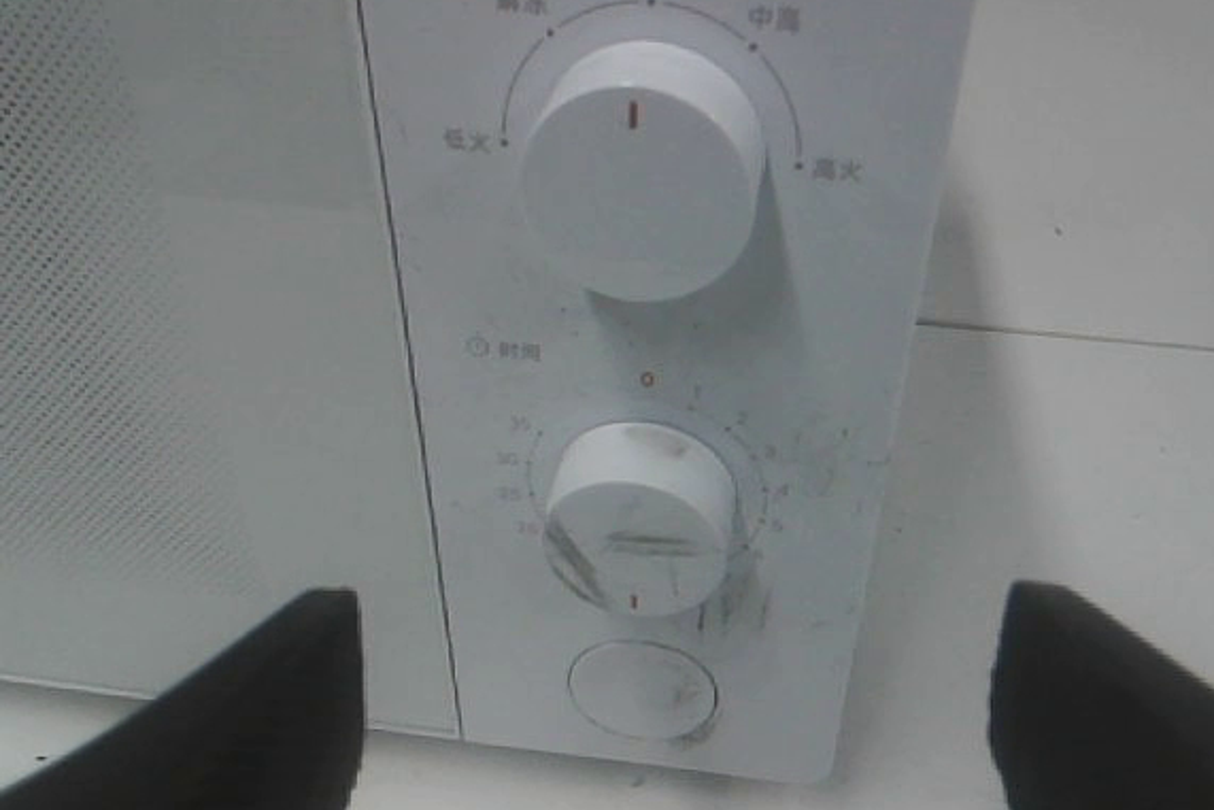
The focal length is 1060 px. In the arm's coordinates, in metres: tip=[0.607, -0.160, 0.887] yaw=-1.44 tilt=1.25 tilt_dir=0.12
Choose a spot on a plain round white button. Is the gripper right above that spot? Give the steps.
Plain round white button: at (643, 689)
Going straight down, the gripper lands: below the picture
Offset right in the picture: about 0.001 m
Offset up in the picture: about 0.075 m
Picture right, in the arm's axes = (cos(yaw), sin(yaw)) = (cos(-1.44), sin(-1.44)) = (0.130, -0.991)
Picture up, in the arm's axes = (-sin(yaw), cos(yaw)) = (0.991, 0.130)
Move = offset right * picture right + offset up * picture up = 0.001 * (0.130, -0.991) + 0.075 * (0.991, 0.130) = (0.074, 0.009) m
Target = tip + move = (0.607, -0.160) + (0.074, 0.009) = (0.681, -0.151) m
Distance to move = sqrt(0.074^2 + 0.009^2) = 0.075 m
Lined up (within 0.02 m)? 0.075 >= 0.02, so no
